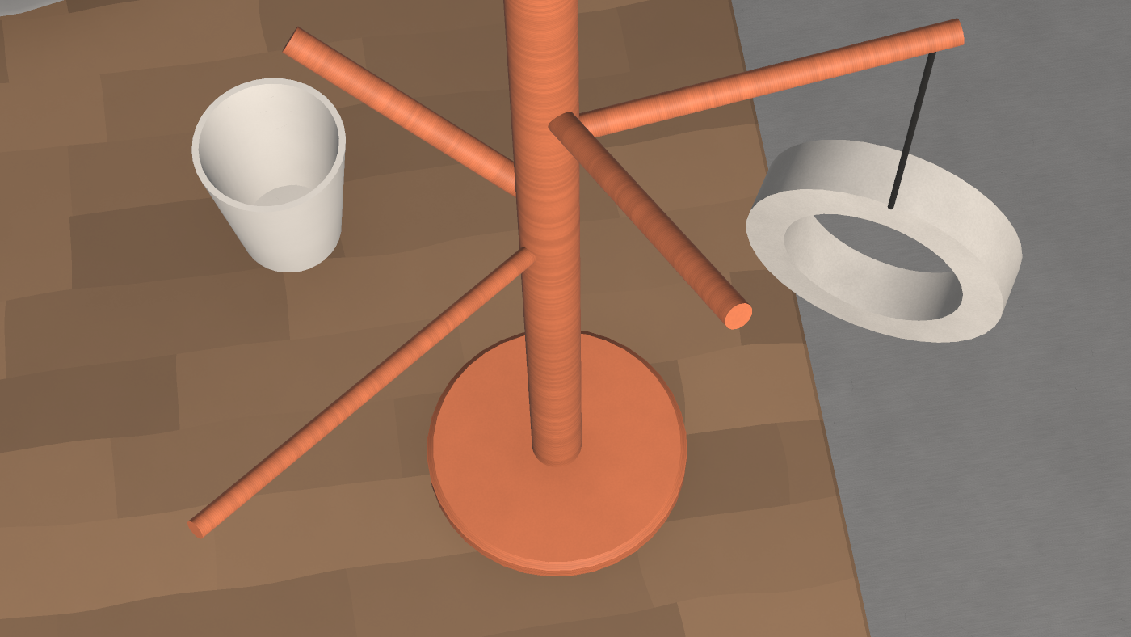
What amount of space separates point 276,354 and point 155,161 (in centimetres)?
12.2

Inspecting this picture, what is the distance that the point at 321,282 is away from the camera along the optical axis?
3.329 ft

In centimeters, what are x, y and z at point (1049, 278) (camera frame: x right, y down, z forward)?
(43.0, -3.6, 190.7)

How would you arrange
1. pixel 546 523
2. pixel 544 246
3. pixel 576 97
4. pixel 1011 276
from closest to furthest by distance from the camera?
pixel 576 97, pixel 544 246, pixel 1011 276, pixel 546 523

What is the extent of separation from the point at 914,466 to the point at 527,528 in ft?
3.085

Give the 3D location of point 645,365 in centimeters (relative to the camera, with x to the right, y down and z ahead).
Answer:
(3.6, 2.2, 97.9)

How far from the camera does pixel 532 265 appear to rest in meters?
0.780

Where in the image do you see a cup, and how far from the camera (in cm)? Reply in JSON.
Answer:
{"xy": [275, 166], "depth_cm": 101.9}

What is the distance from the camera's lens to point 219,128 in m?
0.972

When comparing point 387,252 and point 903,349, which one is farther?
point 903,349

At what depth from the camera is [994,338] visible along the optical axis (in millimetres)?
1882

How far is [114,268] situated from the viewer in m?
1.019

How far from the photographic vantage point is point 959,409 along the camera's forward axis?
1854mm

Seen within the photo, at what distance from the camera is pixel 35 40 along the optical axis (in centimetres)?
107.3

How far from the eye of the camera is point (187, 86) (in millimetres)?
1061

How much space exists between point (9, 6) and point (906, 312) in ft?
1.544

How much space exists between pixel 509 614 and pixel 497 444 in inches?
3.02
